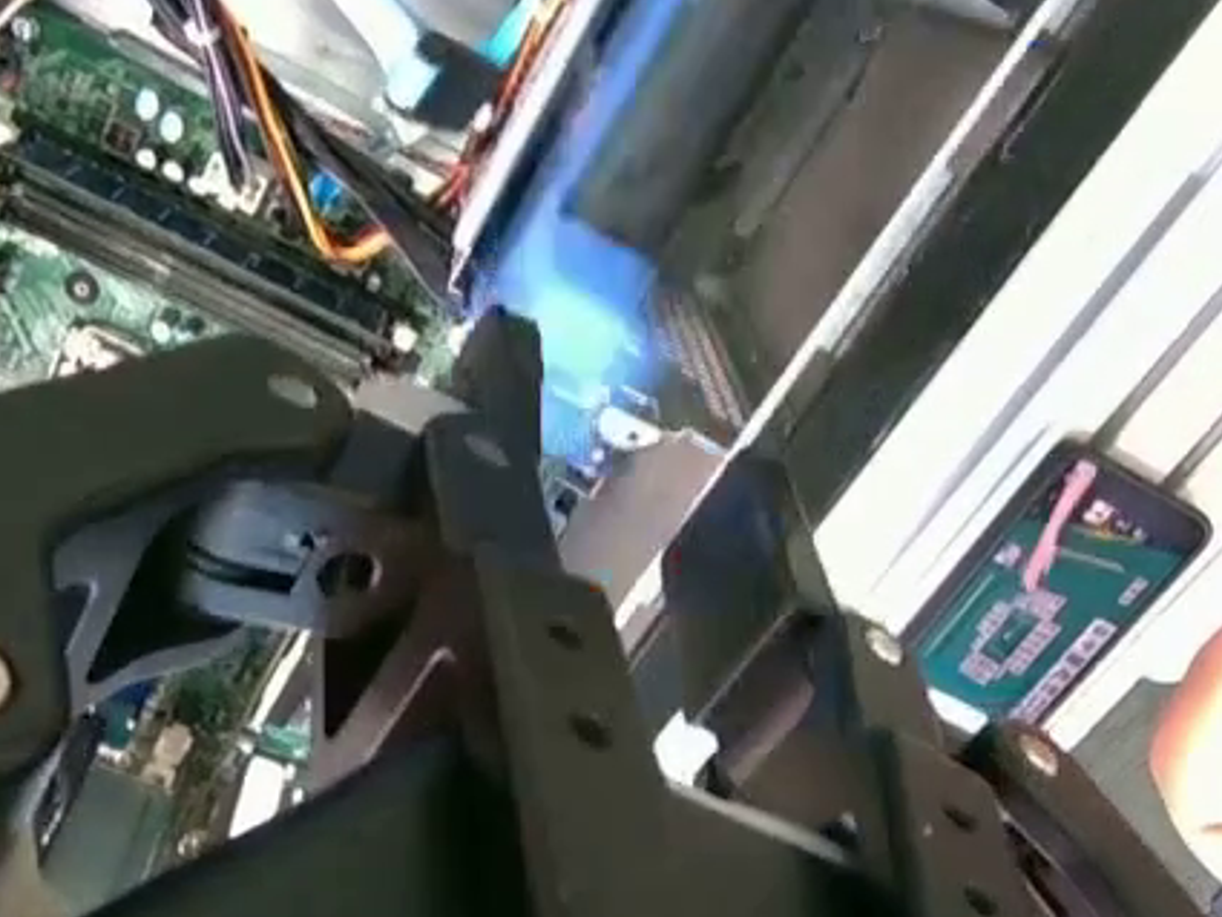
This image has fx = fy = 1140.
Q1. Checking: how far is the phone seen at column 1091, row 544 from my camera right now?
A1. 46.0 cm

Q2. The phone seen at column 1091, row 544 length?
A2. 11.8 cm

